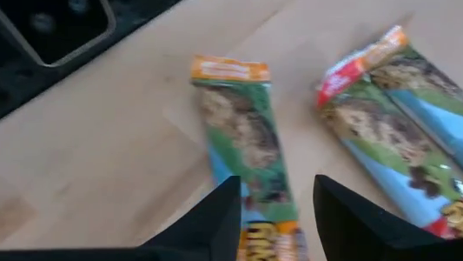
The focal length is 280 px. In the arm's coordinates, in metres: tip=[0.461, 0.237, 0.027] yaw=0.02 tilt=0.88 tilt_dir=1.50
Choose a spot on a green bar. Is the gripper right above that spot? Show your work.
Green bar: pixel (248, 150)
Where the gripper would land: (271, 197)
Gap right in the image ≈ -0.011 m
Gap up in the image ≈ 0.020 m
Image right, in the arm's axes = (cos(yaw), sin(yaw)) = (cos(0.02), sin(0.02)) = (1.000, 0.020)
Image up, in the arm's axes = (-sin(yaw), cos(yaw)) = (-0.020, 1.000)
Move = gap right × image right + gap up × image up = -0.011 × (1.000, 0.020) + 0.020 × (-0.020, 1.000) = (-0.011, 0.020) m
New position = tip + move = (0.461, 0.237) + (-0.011, 0.020) = (0.450, 0.257) m
Distance to move = √((-0.011)² + 0.020²) = 0.023 m
Lined up (within 0.02 m)? 0.023 ≥ 0.02, so no
